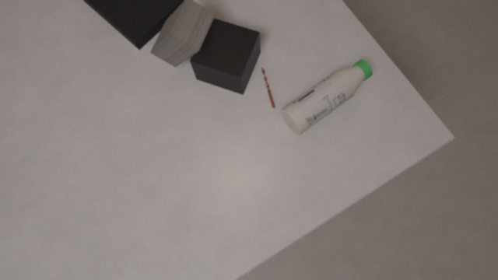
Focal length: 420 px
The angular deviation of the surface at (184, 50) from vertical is 0 deg.
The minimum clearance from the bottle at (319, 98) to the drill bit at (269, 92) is 2 cm.
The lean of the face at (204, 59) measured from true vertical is 90 deg.
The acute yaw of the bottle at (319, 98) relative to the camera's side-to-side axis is 36 deg.
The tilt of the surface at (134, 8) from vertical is 90 deg.
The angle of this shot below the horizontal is 73 deg.
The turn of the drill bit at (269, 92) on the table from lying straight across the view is 76 deg.
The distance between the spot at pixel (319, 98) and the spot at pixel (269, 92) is 9 cm.
